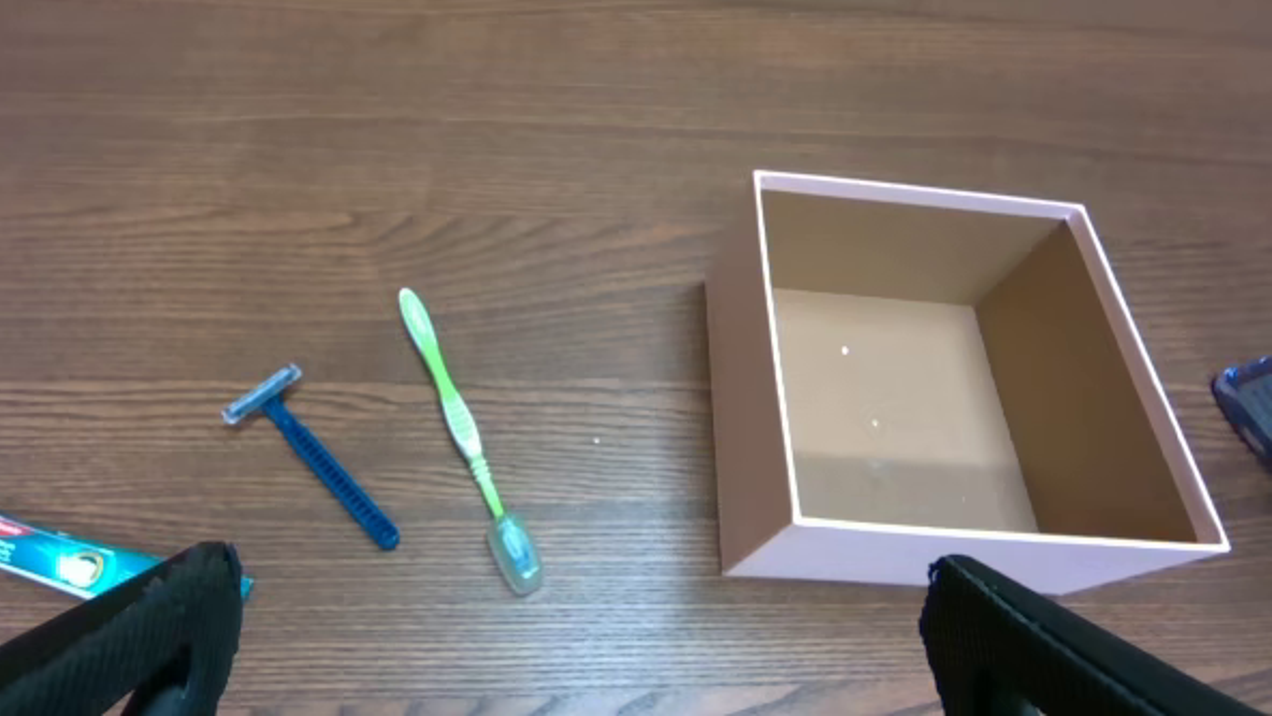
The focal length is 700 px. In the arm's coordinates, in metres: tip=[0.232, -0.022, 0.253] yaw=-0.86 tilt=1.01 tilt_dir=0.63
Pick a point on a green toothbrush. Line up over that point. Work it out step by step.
Green toothbrush: pixel (510, 542)
Going straight down, the gripper lands at: (515, 700)
Error right in the image ≈ -0.007 m
Error up in the image ≈ 0.068 m
Image right, in the arm's axes = (cos(yaw), sin(yaw)) = (cos(-0.86), sin(-0.86)) = (0.652, -0.758)
Image up, in the arm's axes = (-sin(yaw), cos(yaw)) = (0.758, 0.652)
Move = error right × image right + error up × image up = -0.007 × (0.652, -0.758) + 0.068 × (0.758, 0.652) = (0.047, 0.050) m
Goal = tip + move = (0.232, -0.022) + (0.047, 0.050) = (0.279, 0.028) m
Length of the move = √(0.047² + 0.050²) = 0.069 m
Already lined up (within 0.02 m)? 0.069 ≥ 0.02, so no
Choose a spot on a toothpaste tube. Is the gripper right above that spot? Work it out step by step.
Toothpaste tube: pixel (61, 562)
Going straight down, the gripper lands at: (515, 700)
Error right in the image ≈ -0.207 m
Error up in the image ≈ 0.051 m
Image right, in the arm's axes = (cos(yaw), sin(yaw)) = (cos(-0.86), sin(-0.86)) = (0.652, -0.758)
Image up, in the arm's axes = (-sin(yaw), cos(yaw)) = (0.758, 0.652)
Move = error right × image right + error up × image up = -0.207 × (0.652, -0.758) + 0.051 × (0.758, 0.652) = (-0.096, 0.190) m
Goal = tip + move = (0.232, -0.022) + (-0.096, 0.190) = (0.136, 0.168) m
Length of the move = √((-0.096)² + 0.190²) = 0.213 m
Lined up (within 0.02 m)? 0.213 ≥ 0.02, so no
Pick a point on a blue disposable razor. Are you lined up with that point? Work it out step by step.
Blue disposable razor: pixel (263, 401)
Going straight down, the gripper lands at: (515, 700)
Error right in the image ≈ -0.142 m
Error up in the image ≈ 0.139 m
Image right, in the arm's axes = (cos(yaw), sin(yaw)) = (cos(-0.86), sin(-0.86)) = (0.652, -0.758)
Image up, in the arm's axes = (-sin(yaw), cos(yaw)) = (0.758, 0.652)
Move = error right × image right + error up × image up = -0.142 × (0.652, -0.758) + 0.139 × (0.758, 0.652) = (0.013, 0.198) m
Goal = tip + move = (0.232, -0.022) + (0.013, 0.198) = (0.245, 0.176) m
Length of the move = √(0.013² + 0.198²) = 0.198 m
Lined up (within 0.02 m)? 0.198 ≥ 0.02, so no
